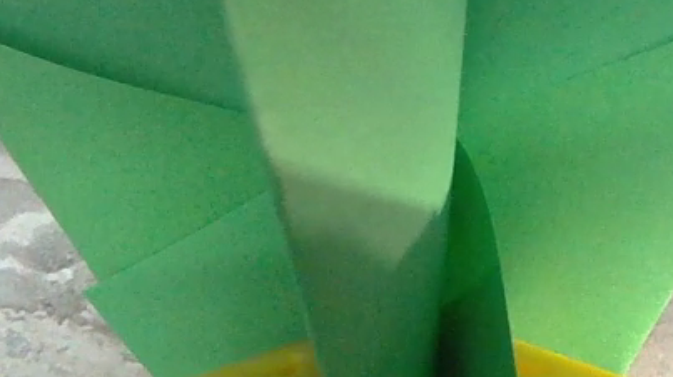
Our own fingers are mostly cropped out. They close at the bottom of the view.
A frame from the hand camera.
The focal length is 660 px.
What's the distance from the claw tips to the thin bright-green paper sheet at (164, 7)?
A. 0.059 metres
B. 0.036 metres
A
